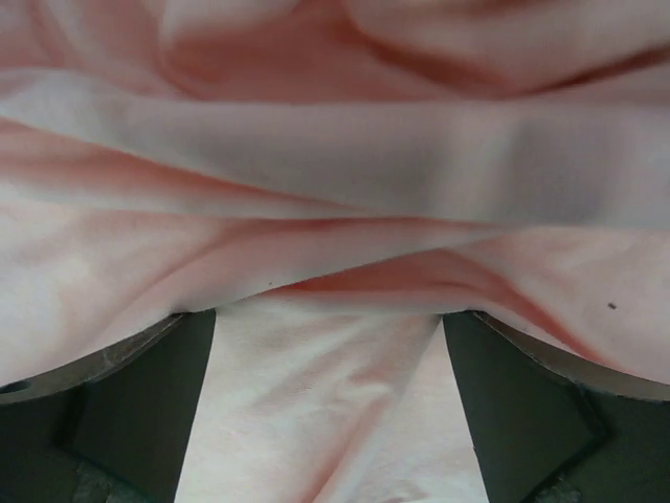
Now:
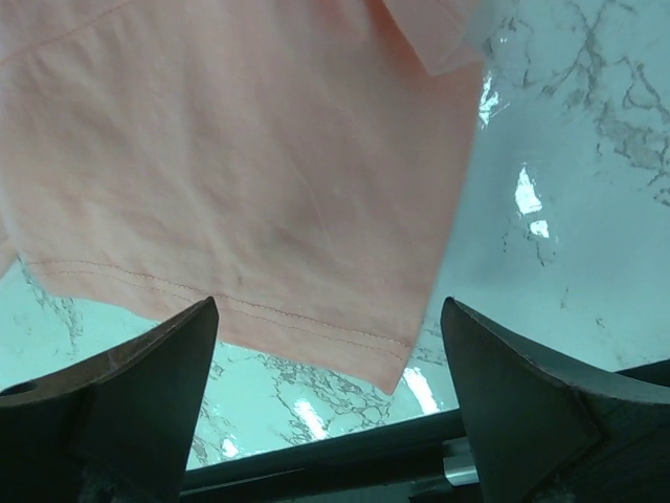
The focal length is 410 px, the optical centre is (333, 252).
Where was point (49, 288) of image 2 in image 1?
out of view
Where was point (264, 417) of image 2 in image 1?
out of view
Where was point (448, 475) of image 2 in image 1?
out of view
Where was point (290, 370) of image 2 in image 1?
out of view
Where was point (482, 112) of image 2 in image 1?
out of view
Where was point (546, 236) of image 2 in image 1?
out of view
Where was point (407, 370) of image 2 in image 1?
out of view
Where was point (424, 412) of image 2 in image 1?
out of view
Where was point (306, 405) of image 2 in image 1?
out of view
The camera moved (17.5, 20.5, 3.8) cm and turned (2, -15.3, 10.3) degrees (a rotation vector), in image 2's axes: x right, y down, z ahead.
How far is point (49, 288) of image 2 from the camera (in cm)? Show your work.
Same point in image 1: out of view, so can't triangulate
Depth by eye ≈ 21.0 cm
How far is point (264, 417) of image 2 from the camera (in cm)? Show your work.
Same point in image 1: out of view, so can't triangulate
Depth by eye ≈ 21.8 cm
